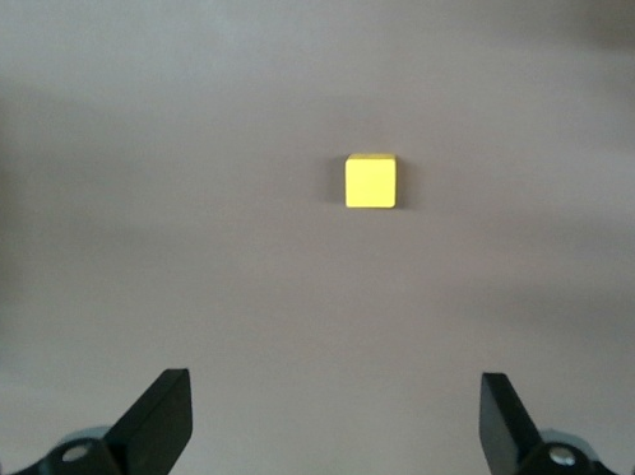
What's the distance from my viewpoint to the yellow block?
50.0 cm

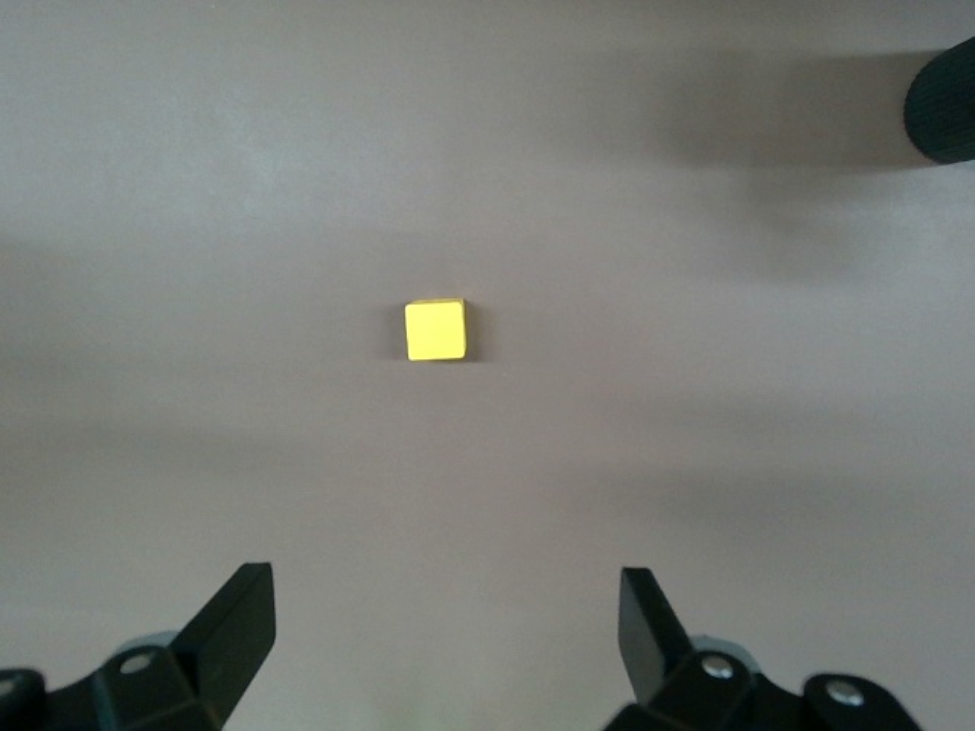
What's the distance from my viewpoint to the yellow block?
51.4 cm

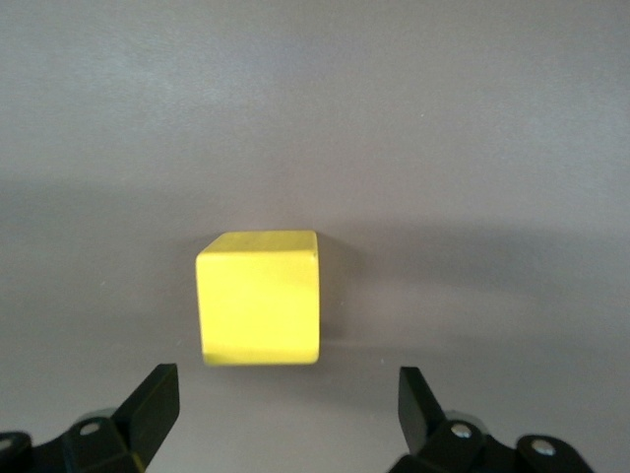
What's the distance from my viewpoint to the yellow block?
15.6 cm

